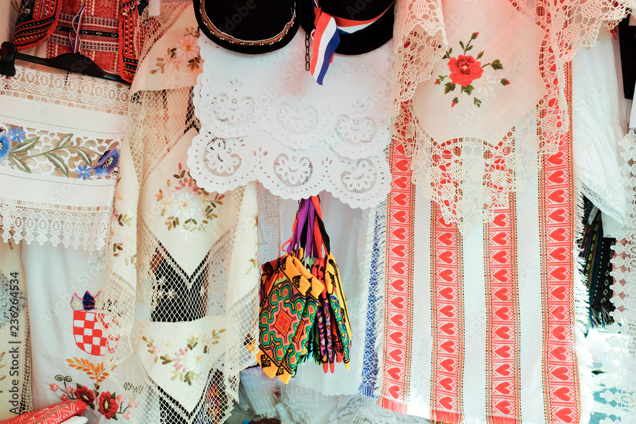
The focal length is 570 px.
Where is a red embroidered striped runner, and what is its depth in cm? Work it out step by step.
Position in the image: (399, 282)
Edge pixels: (395, 410), (400, 143)
Apparent span = √((400 - 395)² + (410 - 143)²) = 267 px
Actual span ≈ 54.5 cm
Distance from the camera = focal length · actual span / apparent span = 570 · 54.5 / 267 = 116.3 cm
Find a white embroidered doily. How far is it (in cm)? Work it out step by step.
Position in the image: (292, 124)
Edge pixels: (195, 111), (388, 134)
Apparent span = √((388 - 195)² + (134 - 111)²) = 194 px
Actual span ≈ 35.3 cm
Distance from the camera = focal length · actual span / apparent span = 570 · 35.3 / 194 = 103.7 cm
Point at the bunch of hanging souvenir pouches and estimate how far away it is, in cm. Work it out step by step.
Position in the image: (303, 301)
Edge pixels: (286, 382), (313, 196)
Apparent span = √((313 - 286)² + (382 - 196)²) = 188 px
Actual span ≈ 36.0 cm
Distance from the camera = focal length · actual span / apparent span = 570 · 36.0 / 188 = 109.1 cm
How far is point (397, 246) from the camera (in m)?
1.164
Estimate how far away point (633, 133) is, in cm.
102.6
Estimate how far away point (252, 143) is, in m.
1.027
